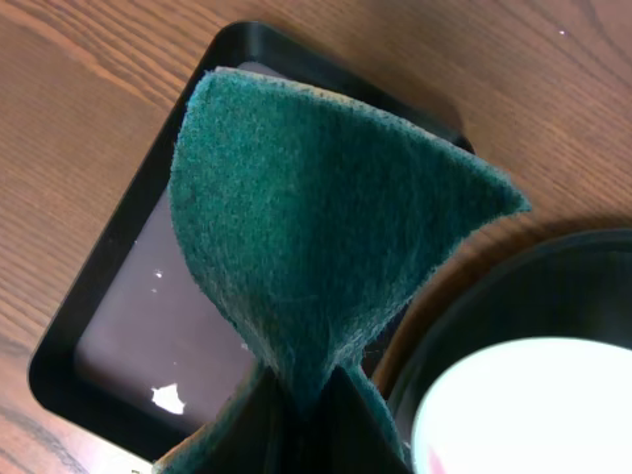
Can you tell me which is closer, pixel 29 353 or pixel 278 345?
pixel 278 345

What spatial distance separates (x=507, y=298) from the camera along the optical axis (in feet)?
1.02

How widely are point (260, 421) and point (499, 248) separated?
290mm

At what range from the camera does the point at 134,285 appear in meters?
0.29

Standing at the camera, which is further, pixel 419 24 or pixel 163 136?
pixel 419 24

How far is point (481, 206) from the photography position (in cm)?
8.3

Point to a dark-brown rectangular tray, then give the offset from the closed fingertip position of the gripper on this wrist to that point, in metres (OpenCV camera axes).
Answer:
(116,356), offset (-0.134, 0.048, 0.193)

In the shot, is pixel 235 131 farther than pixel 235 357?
No

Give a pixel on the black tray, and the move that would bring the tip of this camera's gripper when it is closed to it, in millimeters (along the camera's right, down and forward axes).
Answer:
(537, 263), offset (163, -14, 216)

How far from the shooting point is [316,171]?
8.3cm

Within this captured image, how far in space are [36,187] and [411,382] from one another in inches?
11.67

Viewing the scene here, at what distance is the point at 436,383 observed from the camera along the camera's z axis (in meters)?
0.29

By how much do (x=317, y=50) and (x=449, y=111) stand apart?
0.351 ft

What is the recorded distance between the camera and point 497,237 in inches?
12.54

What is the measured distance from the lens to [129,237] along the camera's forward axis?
283 mm

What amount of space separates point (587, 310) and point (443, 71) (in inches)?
8.09

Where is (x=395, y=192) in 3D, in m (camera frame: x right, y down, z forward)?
(0.015, -0.009, 0.084)

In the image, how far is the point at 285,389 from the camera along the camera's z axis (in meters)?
0.08

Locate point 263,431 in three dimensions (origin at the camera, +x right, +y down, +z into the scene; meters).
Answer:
(-0.008, 0.030, 0.066)
